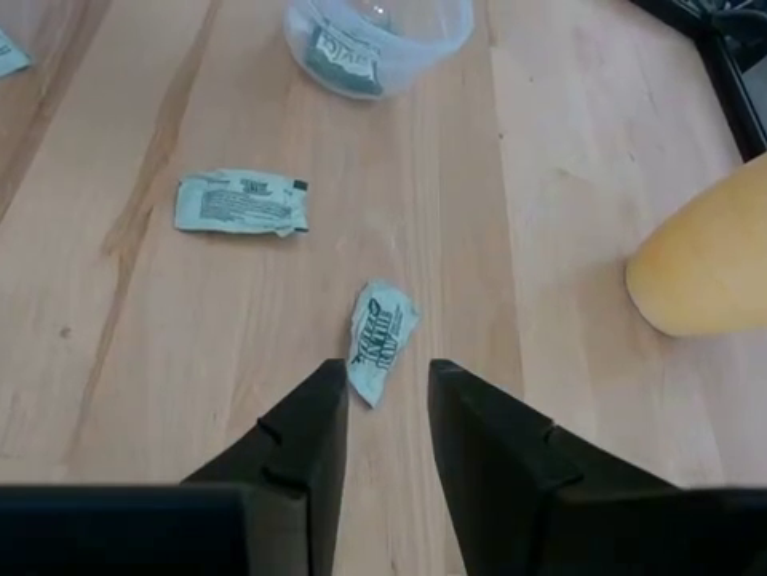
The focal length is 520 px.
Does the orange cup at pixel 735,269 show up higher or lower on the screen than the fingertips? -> higher
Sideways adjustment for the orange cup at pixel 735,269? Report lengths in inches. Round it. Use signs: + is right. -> 8
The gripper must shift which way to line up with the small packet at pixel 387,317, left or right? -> right
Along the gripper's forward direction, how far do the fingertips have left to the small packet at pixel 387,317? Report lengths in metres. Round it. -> 0.12
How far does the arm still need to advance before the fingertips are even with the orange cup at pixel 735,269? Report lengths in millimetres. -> 153
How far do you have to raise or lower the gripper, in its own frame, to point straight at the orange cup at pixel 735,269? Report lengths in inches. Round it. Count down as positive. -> 1
